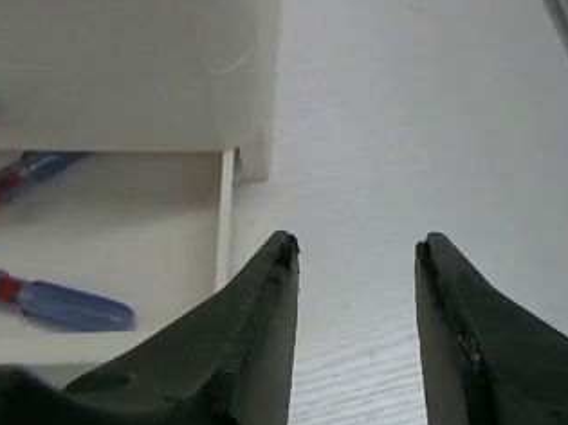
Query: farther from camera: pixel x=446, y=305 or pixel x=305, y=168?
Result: Pixel x=305, y=168.
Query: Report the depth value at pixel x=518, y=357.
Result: Approximately 8.0 cm.
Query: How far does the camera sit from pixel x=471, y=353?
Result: Approximately 8.3 cm.
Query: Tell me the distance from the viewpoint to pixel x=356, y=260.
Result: Approximately 42.9 cm.
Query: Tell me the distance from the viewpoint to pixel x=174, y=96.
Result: Approximately 31.9 cm.
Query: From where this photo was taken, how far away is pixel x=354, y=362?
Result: Approximately 40.8 cm.
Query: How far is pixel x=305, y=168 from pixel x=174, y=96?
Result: Approximately 14.9 cm.
